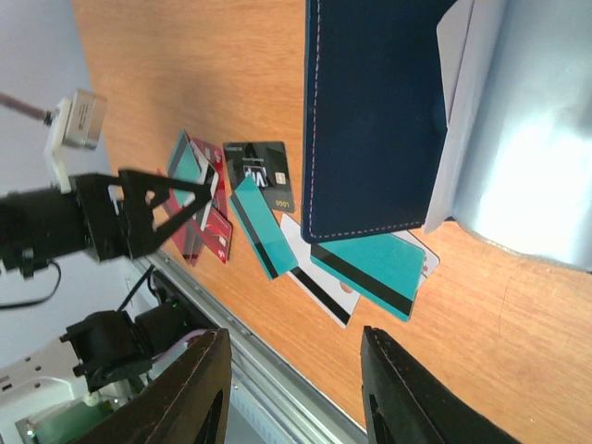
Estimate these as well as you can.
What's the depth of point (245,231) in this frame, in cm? Around 33.9cm.
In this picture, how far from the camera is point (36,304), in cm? Approximately 68.7cm.
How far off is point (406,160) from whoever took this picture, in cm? I'd say 15.1cm.
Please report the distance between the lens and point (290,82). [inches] Looks like 9.2in.
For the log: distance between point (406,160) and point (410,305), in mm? roughly 103mm
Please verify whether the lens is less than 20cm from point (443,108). yep
